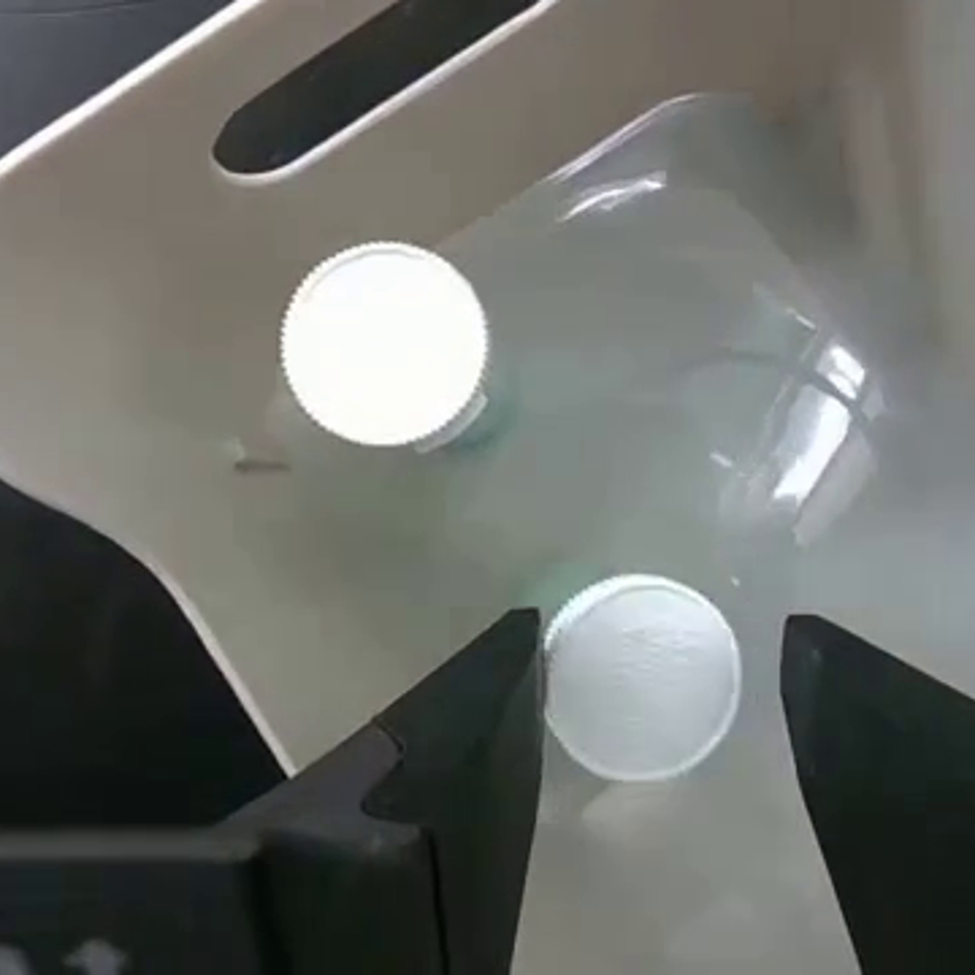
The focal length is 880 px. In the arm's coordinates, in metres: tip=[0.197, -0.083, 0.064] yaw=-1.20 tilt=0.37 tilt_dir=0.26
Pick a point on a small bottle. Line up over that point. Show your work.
Small bottle: at (643, 675)
Going straight down, the gripper lands at: (668, 648)
Error right in the image ≈ -0.005 m
Error up in the image ≈ -0.001 m
Image right, in the arm's axes = (cos(yaw), sin(yaw)) = (cos(-1.20), sin(-1.20)) = (0.362, -0.932)
Image up, in the arm's axes = (-sin(yaw), cos(yaw)) = (0.932, 0.362)
Move = error right · image right + error up · image up = -0.005 · (0.362, -0.932) + (-0.001) · (0.932, 0.362) = (-0.003, 0.004) m
New position = tip + move = (0.197, -0.083) + (-0.003, 0.004) = (0.194, -0.079) m
Length of the move = √((-0.003)² + 0.004²) = 0.005 m
Lined up to begin with (within 0.02 m)? 0.005 < 0.02, so yes
